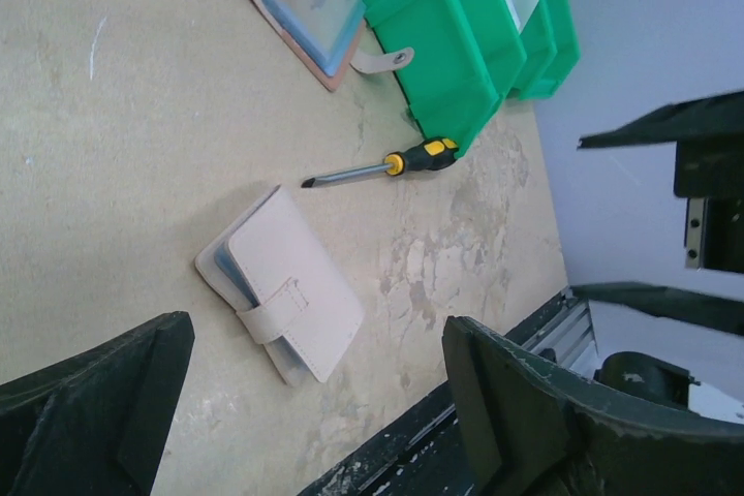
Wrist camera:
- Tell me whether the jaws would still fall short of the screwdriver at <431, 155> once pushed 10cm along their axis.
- Yes
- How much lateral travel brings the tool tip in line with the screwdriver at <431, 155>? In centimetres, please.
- 9.1cm right
